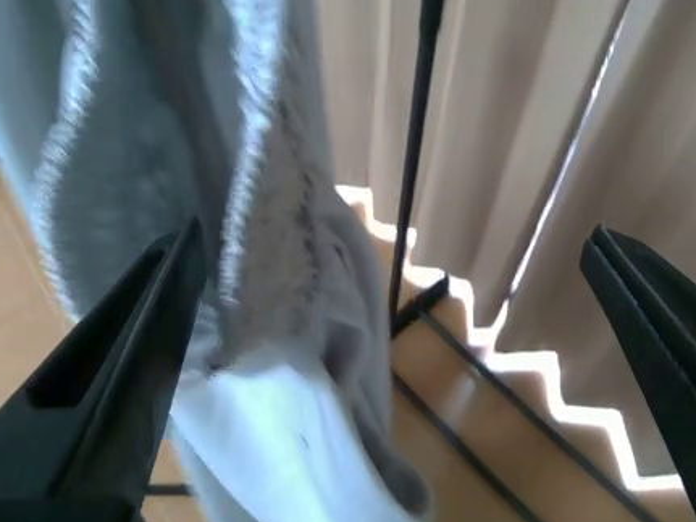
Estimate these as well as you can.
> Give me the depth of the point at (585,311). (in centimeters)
89.6 centimeters
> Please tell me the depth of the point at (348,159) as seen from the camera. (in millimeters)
1142 millimeters
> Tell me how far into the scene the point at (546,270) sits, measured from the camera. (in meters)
0.856 meters
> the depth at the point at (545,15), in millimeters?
594 millimeters
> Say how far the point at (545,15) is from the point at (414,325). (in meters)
0.687 meters
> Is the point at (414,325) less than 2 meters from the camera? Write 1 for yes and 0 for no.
1
